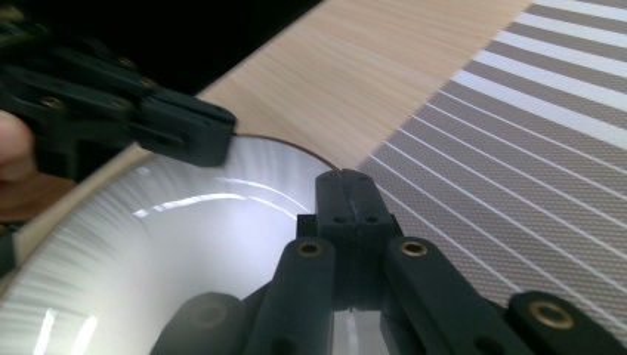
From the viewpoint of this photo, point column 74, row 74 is 15.2 cm away.
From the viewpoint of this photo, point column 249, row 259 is 17.0 cm away.
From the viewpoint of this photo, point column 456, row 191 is 16.6 cm away.
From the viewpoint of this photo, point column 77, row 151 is 13.2 cm away.
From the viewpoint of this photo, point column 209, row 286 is 17.7 cm away.
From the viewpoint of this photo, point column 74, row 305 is 16.4 cm away.
